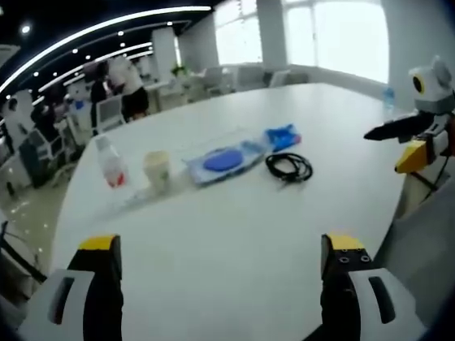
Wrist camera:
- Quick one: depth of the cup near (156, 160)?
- 14.9 in
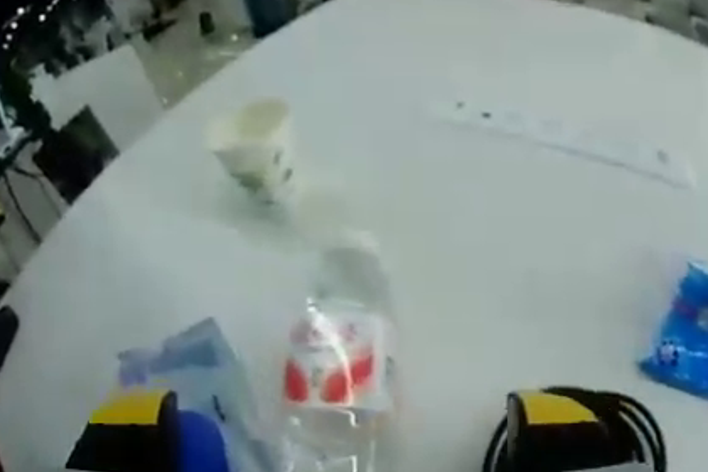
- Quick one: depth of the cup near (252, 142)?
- 9.6 in
